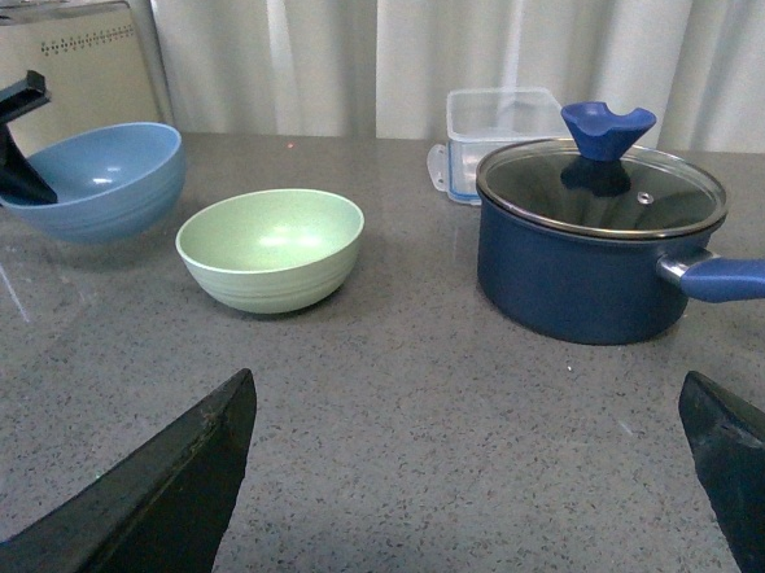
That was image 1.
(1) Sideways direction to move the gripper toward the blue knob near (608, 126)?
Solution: Right.
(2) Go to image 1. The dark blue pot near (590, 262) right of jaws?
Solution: Yes.
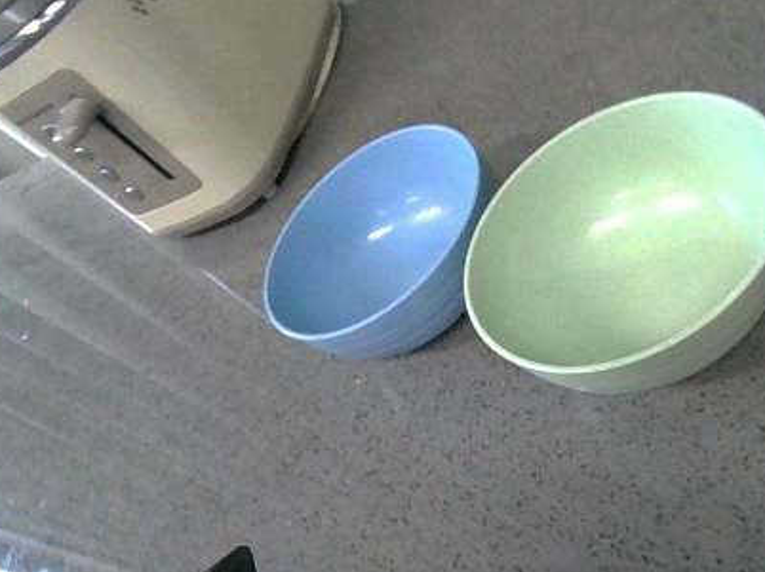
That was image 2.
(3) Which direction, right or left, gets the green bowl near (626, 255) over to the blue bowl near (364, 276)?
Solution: Left.
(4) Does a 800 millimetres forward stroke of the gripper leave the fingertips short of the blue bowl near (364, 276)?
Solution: No.
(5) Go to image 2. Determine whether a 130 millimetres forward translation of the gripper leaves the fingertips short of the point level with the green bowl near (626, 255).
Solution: Yes.
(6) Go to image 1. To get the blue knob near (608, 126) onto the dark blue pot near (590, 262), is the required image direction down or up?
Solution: Down.
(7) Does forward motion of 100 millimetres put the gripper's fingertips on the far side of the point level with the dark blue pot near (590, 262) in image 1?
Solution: No.
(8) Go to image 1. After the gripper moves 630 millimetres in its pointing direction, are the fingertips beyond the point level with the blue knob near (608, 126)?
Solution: Yes.
